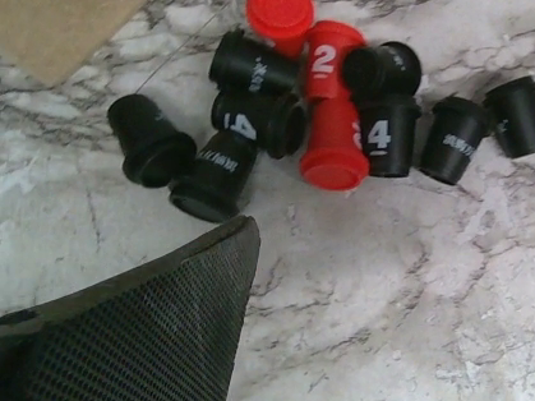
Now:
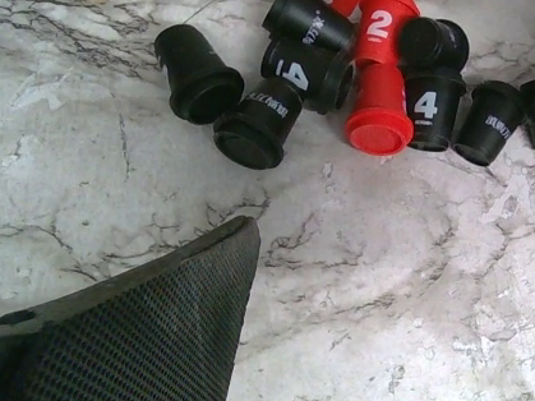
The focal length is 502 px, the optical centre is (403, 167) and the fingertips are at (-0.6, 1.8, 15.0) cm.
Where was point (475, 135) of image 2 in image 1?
[438, 156]
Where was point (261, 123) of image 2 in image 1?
[206, 183]
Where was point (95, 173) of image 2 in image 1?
[68, 248]
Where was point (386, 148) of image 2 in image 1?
[345, 183]
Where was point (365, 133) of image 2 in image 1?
[318, 173]
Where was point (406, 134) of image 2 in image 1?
[360, 168]
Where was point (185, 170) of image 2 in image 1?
[152, 233]
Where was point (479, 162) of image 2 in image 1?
[447, 182]
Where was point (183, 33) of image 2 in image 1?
[130, 103]
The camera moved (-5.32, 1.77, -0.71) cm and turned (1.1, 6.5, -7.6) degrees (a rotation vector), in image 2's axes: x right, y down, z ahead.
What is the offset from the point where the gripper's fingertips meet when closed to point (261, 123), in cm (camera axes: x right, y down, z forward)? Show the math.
Match in image 1: (206, 183)
Lens distortion: small
With the camera's turn undone = (206, 183) rotated by (-1.1, -6.5, 7.6) degrees = (136, 162)
Disparity in x = 136 − 261 = -125 px
Pixels from centre = 136 − 403 = -267 px
Depth = (focal length × move right − pixels from centre × move ahead) ÷ disparity = (502 × (-5.32) − (-267) × (-0.71)) ÷ (-125) = (-2670.64 − 189.57) ÷ (-125) = -2860.21 ÷ (-125) = 22.9 cm
Right of the camera = (x − centre x) × depth ÷ focal length = (261 − 403) × 22.9 ÷ 502 = -6.5 cm
Down from the camera = (y − centre y) × depth ÷ focal length = (123 − 167) × 22.9 ÷ 502 = -2.0 cm
Offset = (right, down, depth) − fingertips = (-6.5, -2.0, 22.9) − (-0.6, 1.8, 15.0) = (-5.9, -3.8, 7.9) cm
Between the fingers? no
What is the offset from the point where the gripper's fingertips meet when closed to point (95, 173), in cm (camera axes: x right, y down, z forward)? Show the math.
Match in image 1: (68, 248)
Lens distortion: small
With the camera's turn undone = (68, 248) rotated by (-1.1, -6.5, 7.6) degrees = (-32, 212)
Disparity in x = -32 − 95 = -127 px
Pixels from centre = -32 − 403 = -435 px
Depth = (focal length × move right − pixels from centre × move ahead) ÷ disparity = (502 × (-5.32) − (-435) × (-0.71)) ÷ (-127) = (-2670.64 − 308.85) ÷ (-127) = -2979.49 ÷ (-127) = 23.5 cm
Right of the camera ≈ -14.6 cm
Down from the camera ≈ 0.2 cm
Offset = (right, down, depth) − fingertips = (-14.6, 0.2, 23.5) − (-0.6, 1.8, 15.0) = (-14.0, -1.6, 8.5) cm
Between the fingers? no
